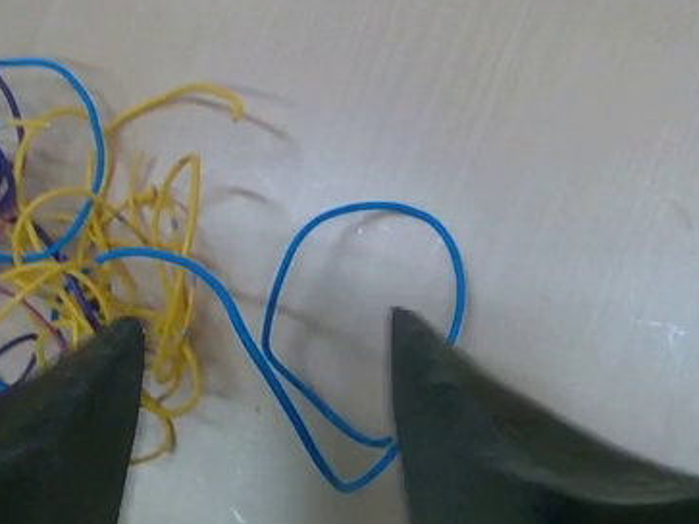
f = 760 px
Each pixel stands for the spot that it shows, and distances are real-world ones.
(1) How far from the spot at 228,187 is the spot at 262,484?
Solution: Around 7.7 cm.
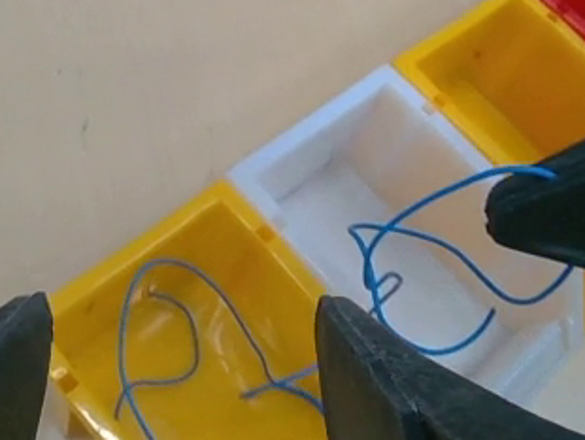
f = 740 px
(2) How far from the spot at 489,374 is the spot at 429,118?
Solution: Around 13.6 cm.
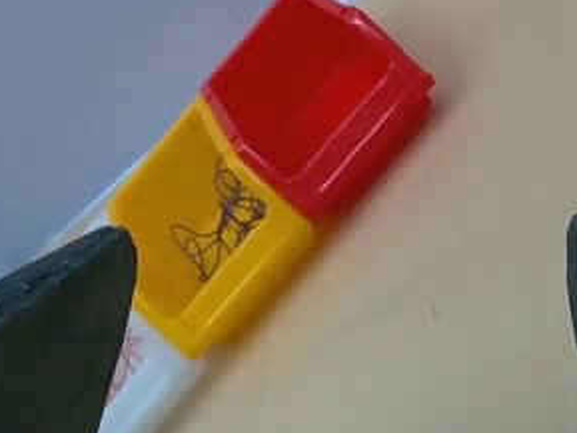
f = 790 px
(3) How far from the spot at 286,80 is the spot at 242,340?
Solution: Around 21.4 cm.
